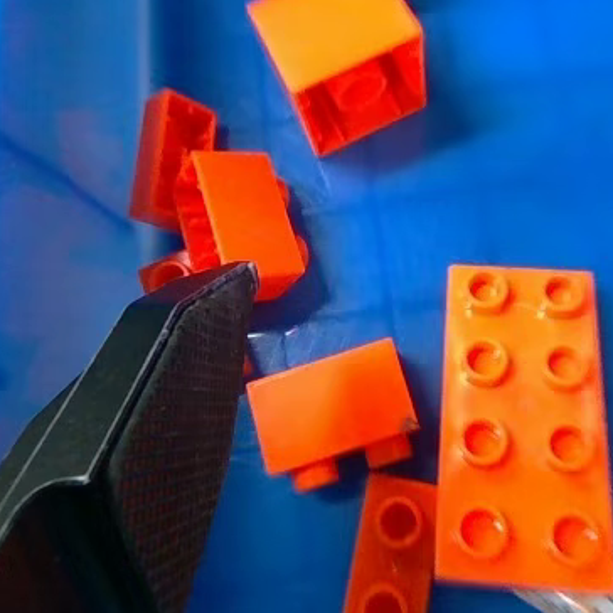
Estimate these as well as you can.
**Jaw opening for the long eight-stud block near (522, 421) (cm)? Reply in plain English.**
A grasp on the long eight-stud block near (522, 421) requires a jaw opening of about 2.9 centimetres.

**What is the true length of the long eight-stud block near (522, 421), not its size in pixels (cm)? Reply in plain English.**
Based on the photo, the length of the long eight-stud block near (522, 421) is estimated at 5.6 centimetres.

**Guess how far the long eight-stud block near (522, 421) is from the lens. In cm, please. Reply in plain English.**
The range from the camera to the long eight-stud block near (522, 421) is 11.8 centimetres.

